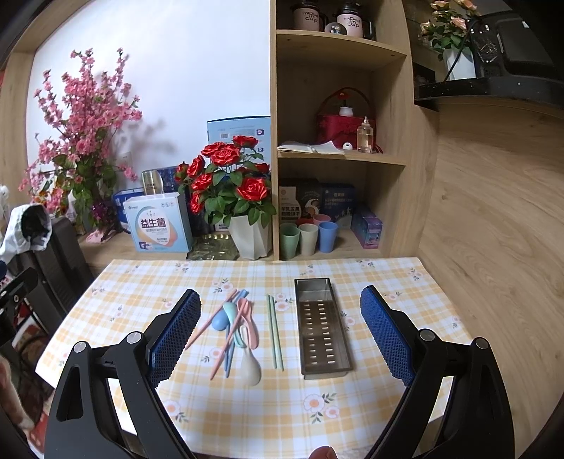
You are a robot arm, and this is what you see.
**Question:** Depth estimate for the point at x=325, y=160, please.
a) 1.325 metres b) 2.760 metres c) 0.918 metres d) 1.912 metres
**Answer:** c) 0.918 metres

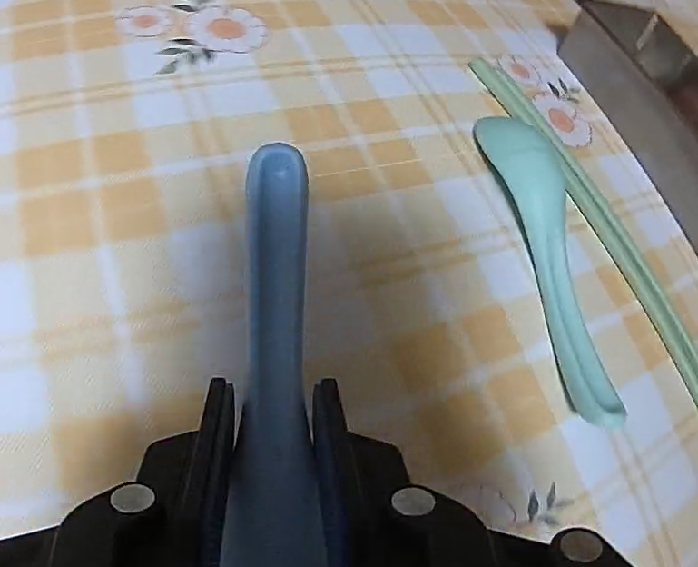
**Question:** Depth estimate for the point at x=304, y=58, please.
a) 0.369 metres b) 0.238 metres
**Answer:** b) 0.238 metres

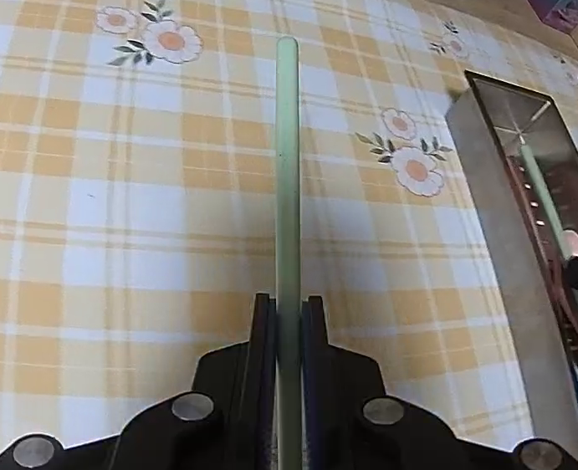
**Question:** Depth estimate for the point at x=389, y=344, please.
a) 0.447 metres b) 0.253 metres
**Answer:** b) 0.253 metres

